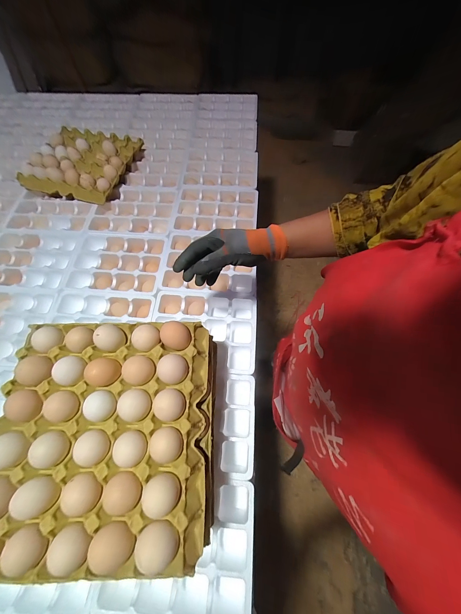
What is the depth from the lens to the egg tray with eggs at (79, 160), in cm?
74.5
